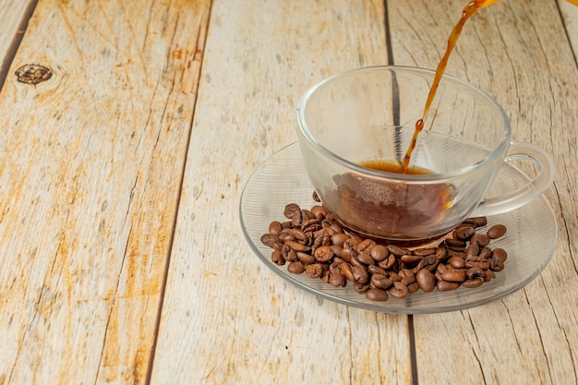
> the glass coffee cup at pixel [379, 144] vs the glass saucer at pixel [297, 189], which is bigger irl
The glass saucer.
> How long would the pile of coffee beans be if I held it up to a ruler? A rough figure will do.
104 millimetres.
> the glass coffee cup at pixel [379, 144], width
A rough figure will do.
79 millimetres.
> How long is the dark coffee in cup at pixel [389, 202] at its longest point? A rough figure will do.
54 millimetres.
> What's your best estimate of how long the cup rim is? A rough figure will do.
91 millimetres.
